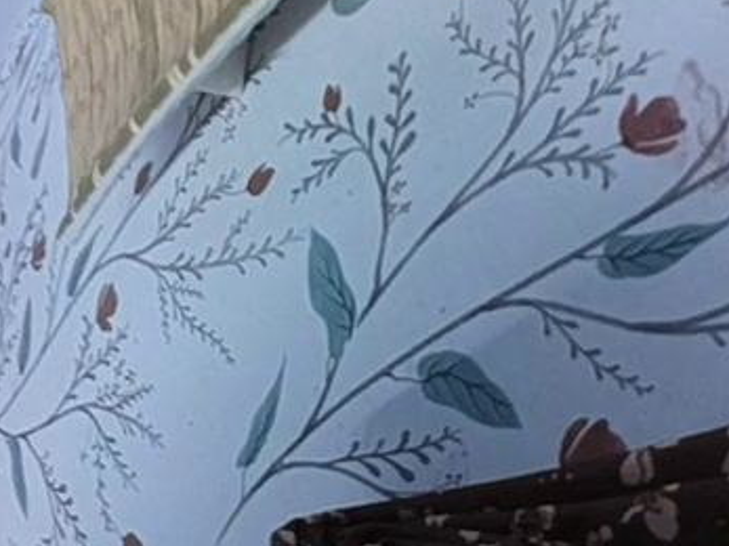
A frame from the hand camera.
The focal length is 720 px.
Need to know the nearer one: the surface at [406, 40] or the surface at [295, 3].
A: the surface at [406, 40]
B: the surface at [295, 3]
A
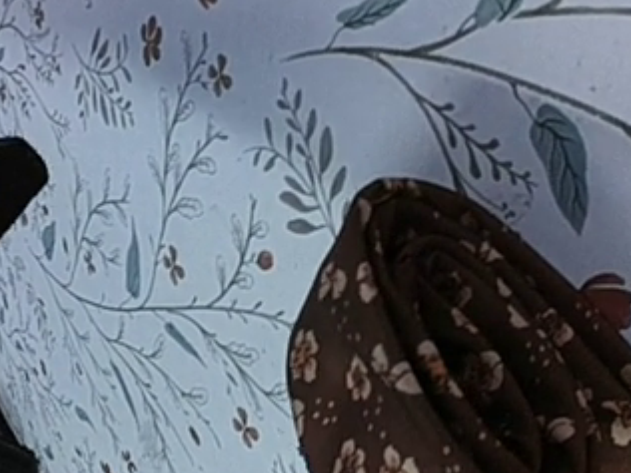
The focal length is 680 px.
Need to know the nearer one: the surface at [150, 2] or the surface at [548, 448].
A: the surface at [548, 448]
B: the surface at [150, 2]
A
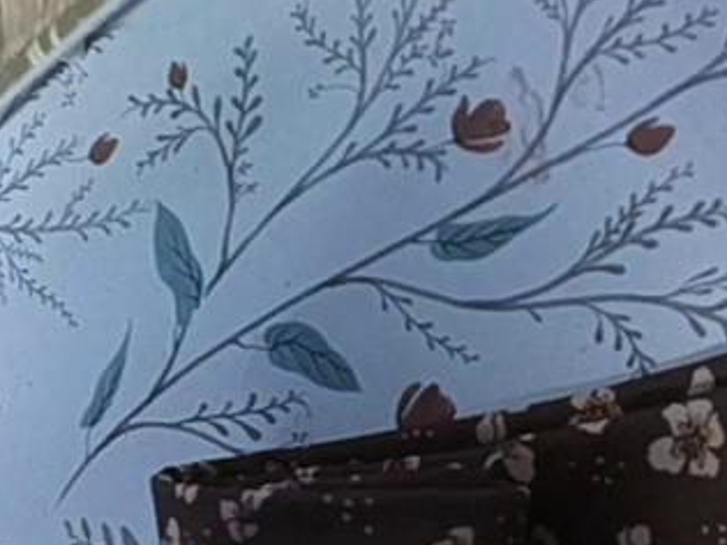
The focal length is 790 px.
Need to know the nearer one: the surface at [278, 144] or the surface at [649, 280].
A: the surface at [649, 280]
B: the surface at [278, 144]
A
